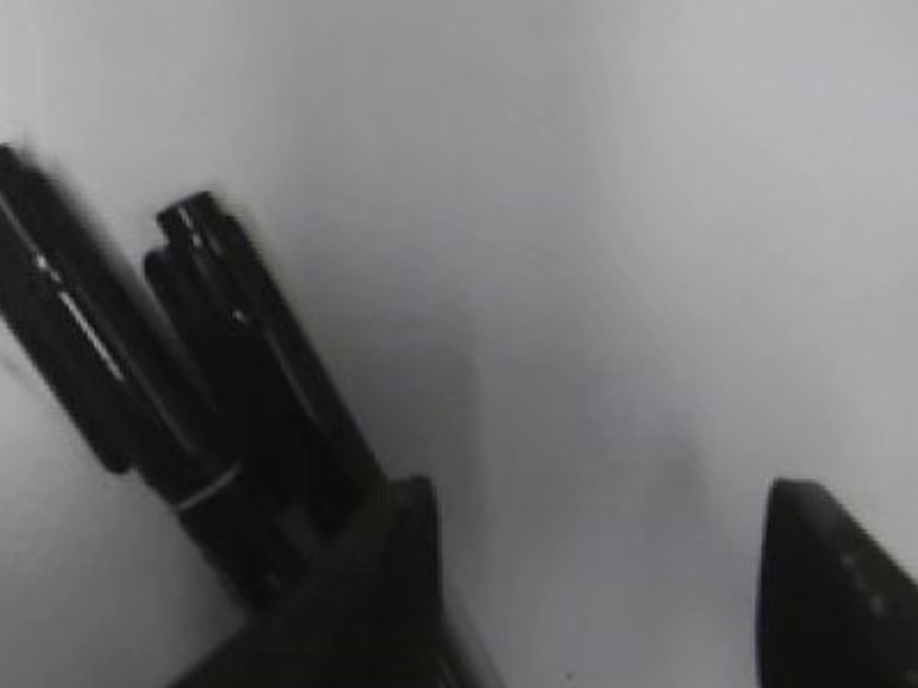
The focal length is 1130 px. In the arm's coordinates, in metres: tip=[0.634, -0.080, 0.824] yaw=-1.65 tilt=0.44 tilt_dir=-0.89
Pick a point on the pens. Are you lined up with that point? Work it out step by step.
Pens: at (233, 357)
Where the gripper would land: (486, 477)
Gap right in the image ≈ -0.036 m
Gap up in the image ≈ 0.019 m
Image right, in the arm's axes = (cos(yaw), sin(yaw)) = (cos(-1.65), sin(-1.65)) = (-0.079, -0.997)
Image up, in the arm's axes = (-sin(yaw), cos(yaw)) = (0.997, -0.079)
Move = gap right * image right + gap up * image up = -0.036 * (-0.079, -0.997) + 0.019 * (0.997, -0.079) = (0.022, 0.034) m
Goal = tip + move = (0.634, -0.080) + (0.022, 0.034) = (0.656, -0.046) m
Distance to move = sqrt(0.022^2 + 0.034^2) = 0.040 m
Lined up (within 0.02 m)? 0.040 >= 0.02, so no
